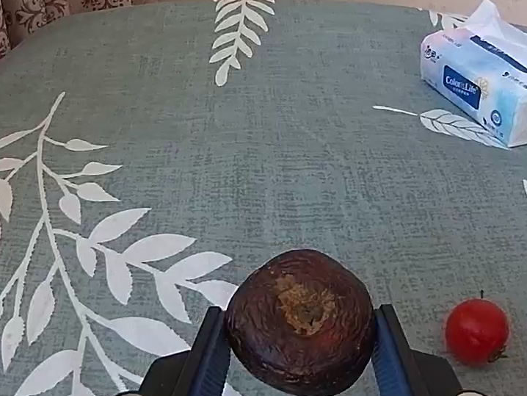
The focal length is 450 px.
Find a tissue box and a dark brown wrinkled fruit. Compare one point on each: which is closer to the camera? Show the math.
Tissue box: pixel (470, 70), depth ≈ 33.2 cm
Dark brown wrinkled fruit: pixel (298, 322), depth ≈ 10.7 cm
Depths: 10.7 < 33.2
Answer: dark brown wrinkled fruit
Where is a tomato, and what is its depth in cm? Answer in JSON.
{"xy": [473, 333], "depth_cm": 17.5}
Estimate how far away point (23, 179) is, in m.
0.25
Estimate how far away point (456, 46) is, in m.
0.36
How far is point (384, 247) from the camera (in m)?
0.24
